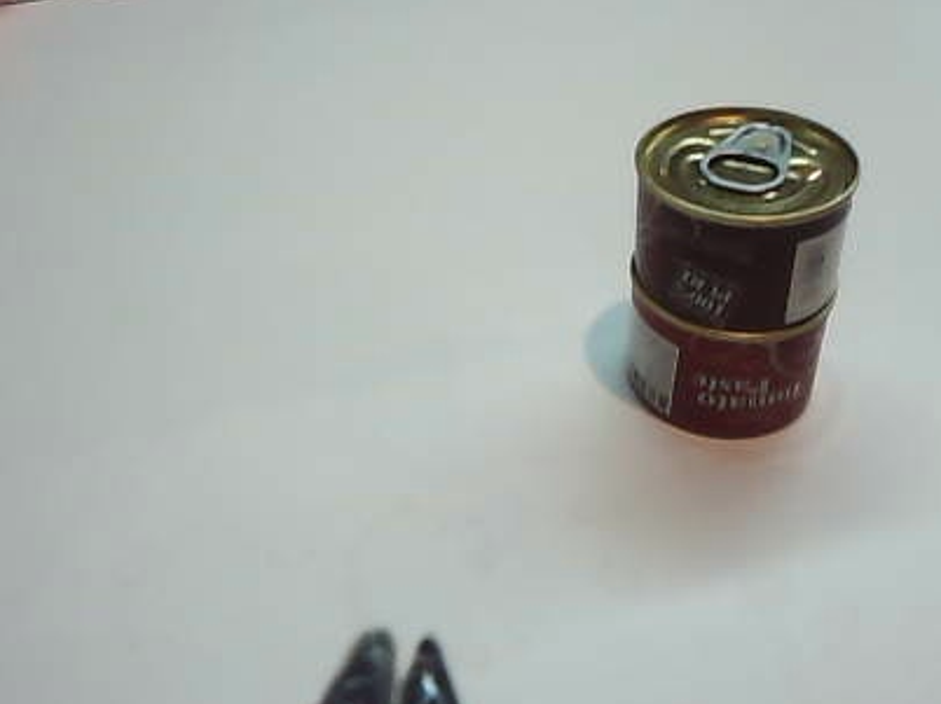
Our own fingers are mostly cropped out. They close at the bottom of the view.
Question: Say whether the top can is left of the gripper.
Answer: No.

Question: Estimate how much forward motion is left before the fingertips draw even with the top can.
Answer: 176mm.

